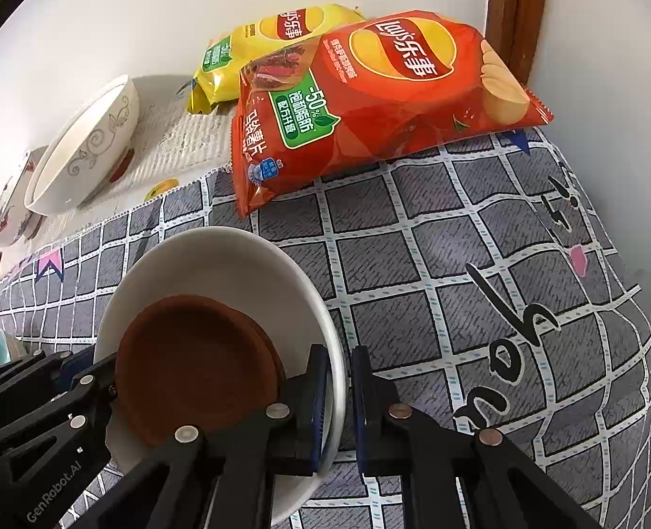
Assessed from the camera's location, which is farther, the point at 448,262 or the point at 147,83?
the point at 147,83

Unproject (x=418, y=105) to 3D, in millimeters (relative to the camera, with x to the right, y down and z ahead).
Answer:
(47, -83, 130)

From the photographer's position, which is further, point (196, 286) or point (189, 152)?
point (189, 152)

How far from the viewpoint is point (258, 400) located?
0.10 metres

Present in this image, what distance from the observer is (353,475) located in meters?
0.11

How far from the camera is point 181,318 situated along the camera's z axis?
0.352 ft

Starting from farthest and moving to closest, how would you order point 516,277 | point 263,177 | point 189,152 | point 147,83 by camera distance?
point 147,83 → point 189,152 → point 263,177 → point 516,277

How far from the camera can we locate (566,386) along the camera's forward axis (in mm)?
89

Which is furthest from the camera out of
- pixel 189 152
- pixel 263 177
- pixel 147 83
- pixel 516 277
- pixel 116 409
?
pixel 147 83

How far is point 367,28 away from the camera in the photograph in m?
0.14

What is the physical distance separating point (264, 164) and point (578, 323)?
177mm

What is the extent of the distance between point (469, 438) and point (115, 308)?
153mm

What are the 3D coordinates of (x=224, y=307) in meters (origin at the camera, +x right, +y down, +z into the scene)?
(-0.038, 0.016, 0.106)

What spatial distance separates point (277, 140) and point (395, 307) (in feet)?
0.34

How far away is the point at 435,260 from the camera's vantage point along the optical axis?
0.474ft

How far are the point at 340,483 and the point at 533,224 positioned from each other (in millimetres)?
170

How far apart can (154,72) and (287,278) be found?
383mm

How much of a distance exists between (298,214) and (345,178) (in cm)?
3.8

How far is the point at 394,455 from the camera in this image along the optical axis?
62 mm

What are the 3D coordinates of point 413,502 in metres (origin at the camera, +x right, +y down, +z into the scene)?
(0.017, 0.048, 0.043)

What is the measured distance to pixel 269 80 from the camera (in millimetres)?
143

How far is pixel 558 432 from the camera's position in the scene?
0.300 feet

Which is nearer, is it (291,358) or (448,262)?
(291,358)
